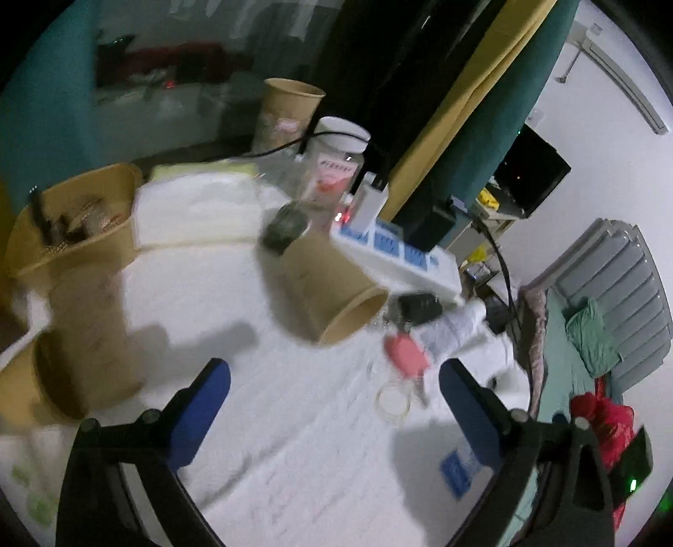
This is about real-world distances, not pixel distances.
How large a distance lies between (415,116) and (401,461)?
2.515ft

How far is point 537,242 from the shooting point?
53.75 inches

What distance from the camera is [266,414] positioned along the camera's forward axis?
0.177 m

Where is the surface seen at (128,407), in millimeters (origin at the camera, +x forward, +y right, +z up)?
(132, -154, -91)

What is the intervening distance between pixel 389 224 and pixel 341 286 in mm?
175

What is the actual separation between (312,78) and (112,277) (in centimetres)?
84.2

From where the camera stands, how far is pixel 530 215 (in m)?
1.135

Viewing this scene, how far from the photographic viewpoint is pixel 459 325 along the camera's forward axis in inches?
11.05

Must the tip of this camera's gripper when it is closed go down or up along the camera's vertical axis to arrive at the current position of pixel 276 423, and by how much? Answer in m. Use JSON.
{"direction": "down", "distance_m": 0.070}

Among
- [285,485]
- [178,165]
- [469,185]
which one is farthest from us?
[469,185]

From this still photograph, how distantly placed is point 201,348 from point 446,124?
71.8 cm

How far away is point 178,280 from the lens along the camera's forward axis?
0.207 metres

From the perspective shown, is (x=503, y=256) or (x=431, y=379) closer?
(x=431, y=379)

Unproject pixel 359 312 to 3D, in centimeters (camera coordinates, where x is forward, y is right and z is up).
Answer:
(23.8, 2.5, -2.4)

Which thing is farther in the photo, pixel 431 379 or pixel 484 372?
pixel 484 372

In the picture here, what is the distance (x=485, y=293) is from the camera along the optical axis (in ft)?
5.474

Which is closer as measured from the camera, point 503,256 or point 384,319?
point 384,319

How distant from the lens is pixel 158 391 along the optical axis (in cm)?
15.1

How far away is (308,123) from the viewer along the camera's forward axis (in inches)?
10.80

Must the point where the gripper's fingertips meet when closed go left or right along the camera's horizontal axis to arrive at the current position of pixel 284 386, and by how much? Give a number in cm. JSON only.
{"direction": "left", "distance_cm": 3.9}

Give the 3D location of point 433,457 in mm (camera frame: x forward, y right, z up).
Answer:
(198, 97, -166)

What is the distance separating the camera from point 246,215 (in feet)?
0.781

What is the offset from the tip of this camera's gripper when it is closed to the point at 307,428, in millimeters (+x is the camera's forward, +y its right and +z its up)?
(51, -20, -77)

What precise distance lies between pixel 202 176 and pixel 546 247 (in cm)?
196.1

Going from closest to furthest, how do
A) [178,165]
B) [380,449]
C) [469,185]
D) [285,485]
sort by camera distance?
[285,485], [380,449], [178,165], [469,185]

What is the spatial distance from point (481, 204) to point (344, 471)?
895 millimetres

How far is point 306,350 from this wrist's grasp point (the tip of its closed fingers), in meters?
0.096
